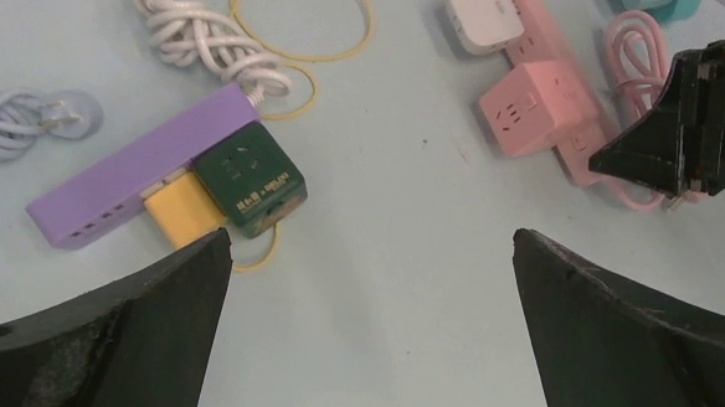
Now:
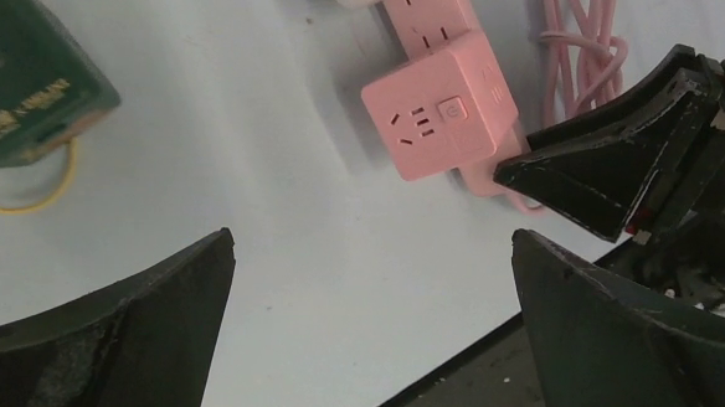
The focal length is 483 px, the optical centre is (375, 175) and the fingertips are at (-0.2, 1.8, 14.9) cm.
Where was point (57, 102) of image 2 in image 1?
[282, 186]
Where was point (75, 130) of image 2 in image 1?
[282, 212]
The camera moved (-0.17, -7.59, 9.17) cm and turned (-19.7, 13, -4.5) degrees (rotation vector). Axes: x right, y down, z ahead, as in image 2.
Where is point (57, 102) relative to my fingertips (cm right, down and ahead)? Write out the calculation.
Match in image 1: (282, 186)
Lens distortion: small
With the camera's turn undone = (282, 186) rotated by (19.7, -13, 4.5) degrees = (157, -6)
Disparity in y = -6 − 102 = -108 px
Pixels from centre = -6 − 175 = -181 px
Depth = (focal length × move down − pixels from centre × move ahead) / disparity = (483 × (-7.59) − (-181) × 9.17) / (-108) = (-3665.97 − (-1659.77)) / (-108) = -2006.2 / (-108) = 18.6 cm
Right of the camera ≈ -12.4 cm
Down from the camera ≈ -2.8 cm
Offset = (right, down, depth) − fingertips = (-12.4, -2.8, 18.6) − (-0.2, 1.8, 14.9) = (-12.2, -4.6, 3.7) cm
Between the fingers? no
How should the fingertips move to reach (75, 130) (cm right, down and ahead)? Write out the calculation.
Match in image 1: (282, 212)
Lens distortion: small
With the camera's turn undone = (282, 212) rotated by (19.7, -13, 4.5) degrees = (158, 25)
Disparity in y = 25 − 130 = -105 px
Pixels from centre = 25 − 175 = -150 px
Depth = (focal length × move down − pixels from centre × move ahead) / disparity = (483 × (-7.59) − (-150) × 9.17) / (-105) = (-3665.97 − (-1375.5)) / (-105) = -2290.47 / (-105) = 21.8 cm
Right of the camera ≈ -13.7 cm
Down from the camera ≈ -2.0 cm
Offset = (right, down, depth) − fingertips = (-13.7, -2.0, 21.8) − (-0.2, 1.8, 14.9) = (-13.5, -3.8, 6.9) cm
Between the fingers? no
